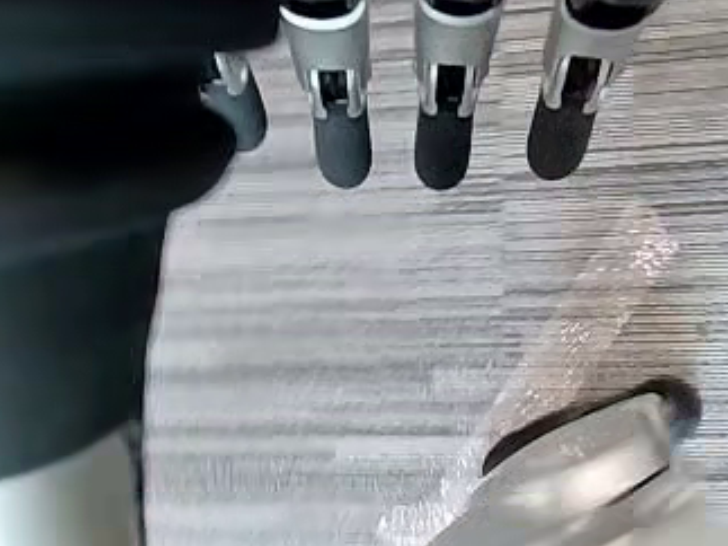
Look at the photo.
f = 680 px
the spot at <690, 43> depth estimate (centimetres) = 59.8
distance camera to the spot at <632, 332> (centimetres) = 57.8
the spot at <535, 427> observed depth (centimetres) = 58.2
the spot at <318, 346> depth estimate (centimetres) = 63.1
